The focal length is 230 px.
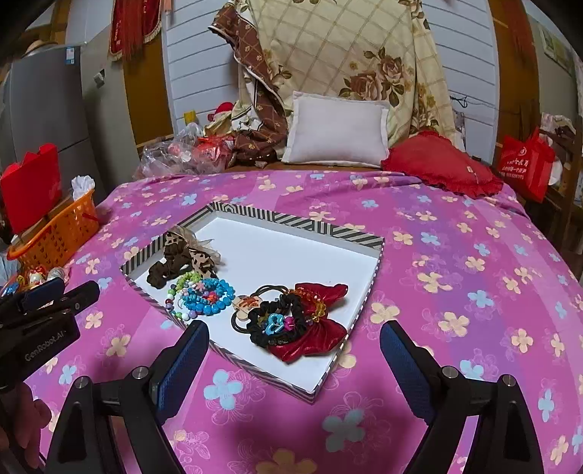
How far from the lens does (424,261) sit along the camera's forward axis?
1.022 ft

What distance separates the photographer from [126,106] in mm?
1066

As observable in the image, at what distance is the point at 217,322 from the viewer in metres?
0.25

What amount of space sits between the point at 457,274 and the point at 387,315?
14.7 centimetres

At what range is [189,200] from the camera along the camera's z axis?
556mm

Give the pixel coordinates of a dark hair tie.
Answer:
[251, 306]

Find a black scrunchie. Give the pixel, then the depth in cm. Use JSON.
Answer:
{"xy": [278, 325], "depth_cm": 21.7}

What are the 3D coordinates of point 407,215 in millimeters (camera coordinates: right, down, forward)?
(235, -48, 433)

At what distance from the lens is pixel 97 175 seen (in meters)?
1.07

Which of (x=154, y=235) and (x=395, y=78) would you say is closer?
(x=154, y=235)

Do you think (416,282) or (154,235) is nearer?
(416,282)

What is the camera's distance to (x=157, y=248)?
0.35m

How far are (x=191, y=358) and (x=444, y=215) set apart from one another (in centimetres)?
51.7

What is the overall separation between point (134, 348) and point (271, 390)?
176 millimetres

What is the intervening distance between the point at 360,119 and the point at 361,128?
52 millimetres

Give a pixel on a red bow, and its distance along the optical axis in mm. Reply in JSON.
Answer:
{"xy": [319, 325], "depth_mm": 207}

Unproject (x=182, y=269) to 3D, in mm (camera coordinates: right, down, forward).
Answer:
(-166, 47, 327)

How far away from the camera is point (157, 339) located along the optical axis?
8.93 inches

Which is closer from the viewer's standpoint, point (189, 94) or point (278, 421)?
point (278, 421)

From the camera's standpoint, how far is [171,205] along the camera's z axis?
557 mm
